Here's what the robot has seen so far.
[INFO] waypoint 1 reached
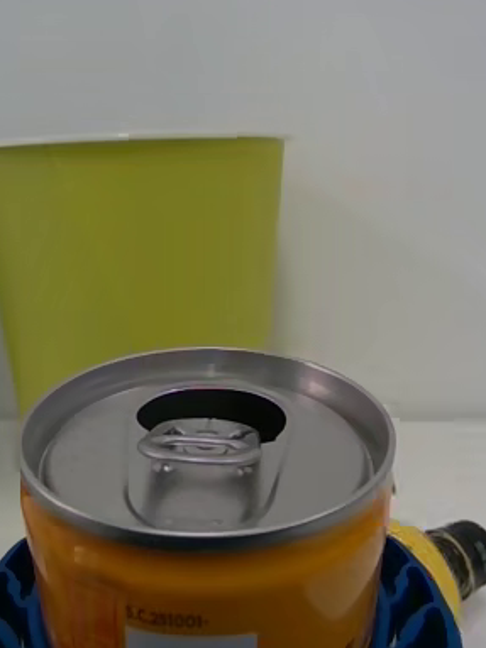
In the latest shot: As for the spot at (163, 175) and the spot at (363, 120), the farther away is the spot at (363, 120).
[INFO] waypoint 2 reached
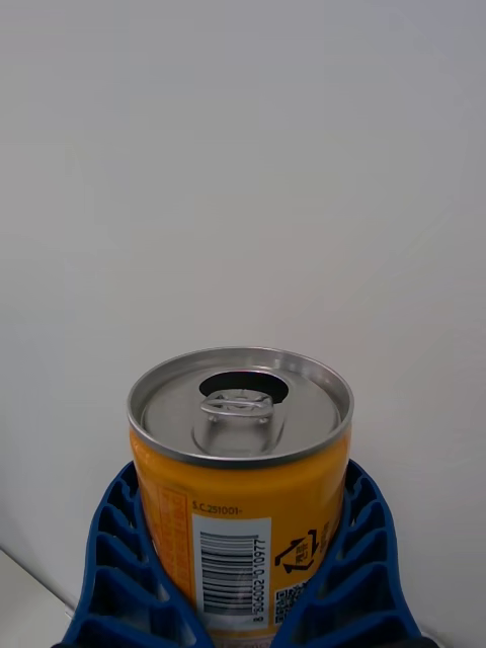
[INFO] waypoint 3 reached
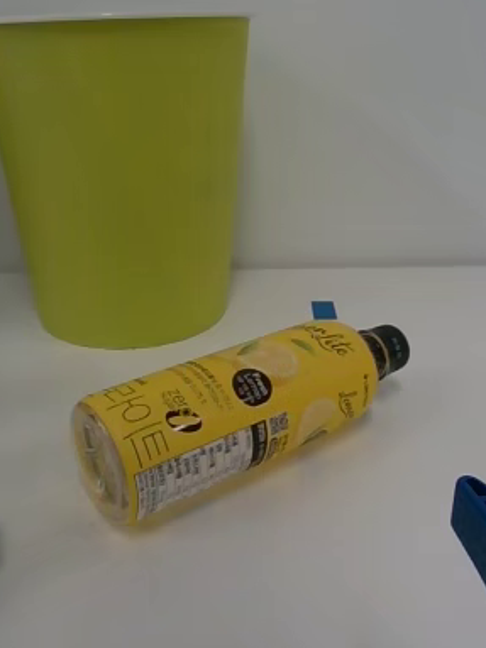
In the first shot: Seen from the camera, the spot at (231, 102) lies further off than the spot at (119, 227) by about 15.3 centimetres.
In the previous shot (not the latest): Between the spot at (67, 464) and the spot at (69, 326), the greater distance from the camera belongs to the spot at (67, 464).
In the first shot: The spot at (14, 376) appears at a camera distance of 41.3 centimetres.
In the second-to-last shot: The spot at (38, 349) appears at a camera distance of 33.8 centimetres.
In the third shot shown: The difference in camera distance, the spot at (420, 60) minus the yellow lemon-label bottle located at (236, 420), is 25.6 centimetres.
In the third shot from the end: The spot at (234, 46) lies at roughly 47.9 centimetres from the camera.
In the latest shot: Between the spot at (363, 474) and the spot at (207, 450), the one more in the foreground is the spot at (207, 450).
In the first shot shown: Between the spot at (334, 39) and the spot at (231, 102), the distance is 8.6 centimetres.
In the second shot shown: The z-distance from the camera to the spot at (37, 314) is 31.2 centimetres.
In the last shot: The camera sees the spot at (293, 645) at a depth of 26.3 centimetres.
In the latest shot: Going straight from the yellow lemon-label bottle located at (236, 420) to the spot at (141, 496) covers 5.7 centimetres.
